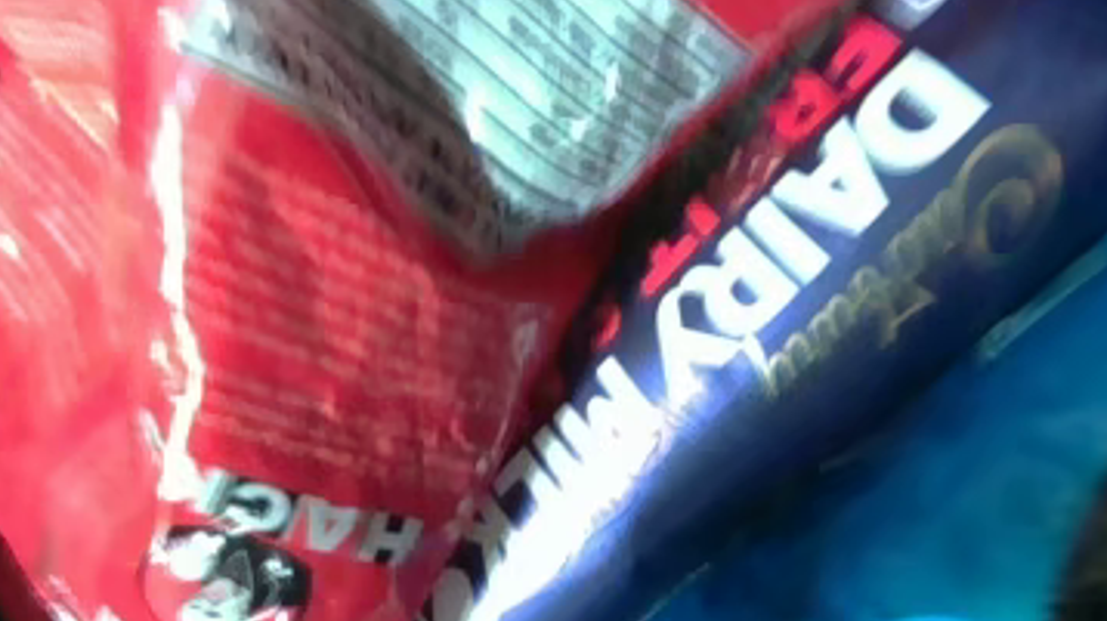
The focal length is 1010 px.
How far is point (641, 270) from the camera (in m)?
0.105
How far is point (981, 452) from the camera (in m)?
0.091
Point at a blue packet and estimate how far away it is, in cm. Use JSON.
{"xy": [1012, 100], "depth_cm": 8.8}
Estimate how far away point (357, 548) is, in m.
0.112
